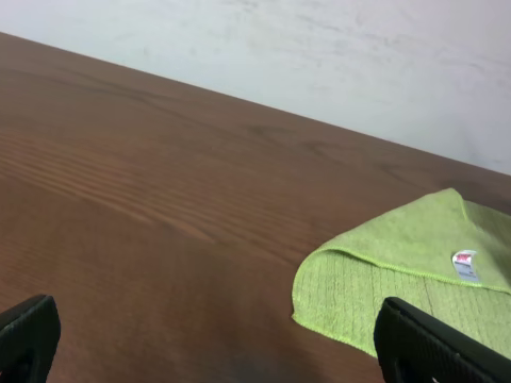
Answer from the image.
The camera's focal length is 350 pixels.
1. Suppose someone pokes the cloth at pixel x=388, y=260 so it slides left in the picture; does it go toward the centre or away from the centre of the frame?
Toward the centre.
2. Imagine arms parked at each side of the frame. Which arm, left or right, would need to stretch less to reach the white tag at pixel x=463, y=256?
Right.
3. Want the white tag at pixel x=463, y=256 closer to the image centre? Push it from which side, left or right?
Right.
